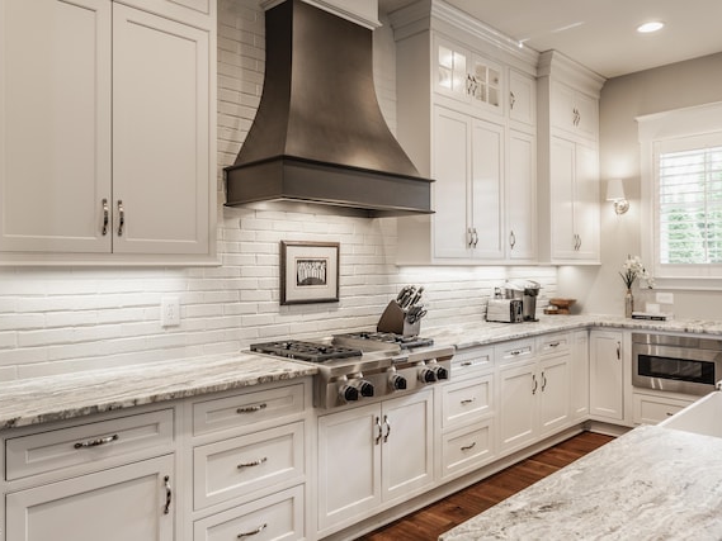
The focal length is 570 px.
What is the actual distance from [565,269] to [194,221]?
3906 millimetres

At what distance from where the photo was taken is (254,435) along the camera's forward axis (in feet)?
7.70

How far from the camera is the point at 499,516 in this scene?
103 centimetres

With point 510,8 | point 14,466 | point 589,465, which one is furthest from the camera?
point 510,8

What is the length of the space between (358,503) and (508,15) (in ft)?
10.5

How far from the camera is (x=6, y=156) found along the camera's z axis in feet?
6.50

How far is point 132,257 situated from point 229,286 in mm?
730

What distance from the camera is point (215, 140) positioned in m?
2.54

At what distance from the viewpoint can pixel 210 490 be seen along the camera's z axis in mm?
2220

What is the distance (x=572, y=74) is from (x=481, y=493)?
3.42 meters

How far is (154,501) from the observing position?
2.06m

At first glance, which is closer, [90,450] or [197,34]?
[90,450]

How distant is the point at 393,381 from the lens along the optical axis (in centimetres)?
281

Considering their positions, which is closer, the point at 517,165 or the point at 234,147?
the point at 234,147

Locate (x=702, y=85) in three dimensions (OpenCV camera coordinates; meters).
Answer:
(2.76, -1.50, 4.54)

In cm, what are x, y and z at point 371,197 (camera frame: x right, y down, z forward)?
(5, -38, 294)

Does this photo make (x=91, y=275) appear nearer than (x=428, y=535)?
Yes

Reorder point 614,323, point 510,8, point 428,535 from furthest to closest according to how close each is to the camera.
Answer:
point 614,323, point 510,8, point 428,535

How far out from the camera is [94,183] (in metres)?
2.18

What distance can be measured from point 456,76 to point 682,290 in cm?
264

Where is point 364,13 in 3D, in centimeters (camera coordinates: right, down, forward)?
(2, -145, 318)

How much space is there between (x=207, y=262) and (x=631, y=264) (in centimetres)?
375

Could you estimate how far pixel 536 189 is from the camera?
4.55 m
